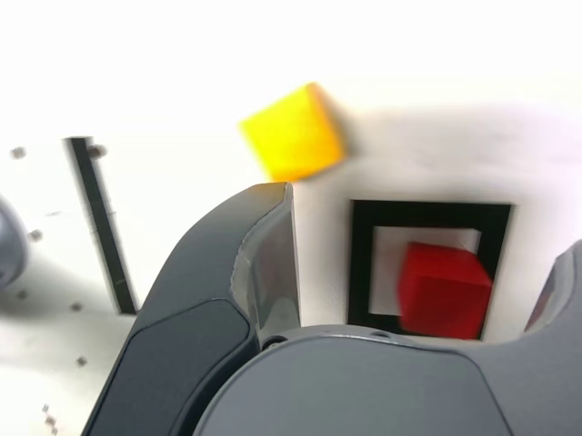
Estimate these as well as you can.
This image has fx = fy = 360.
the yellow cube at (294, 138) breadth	39 millimetres
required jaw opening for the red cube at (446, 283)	52 millimetres
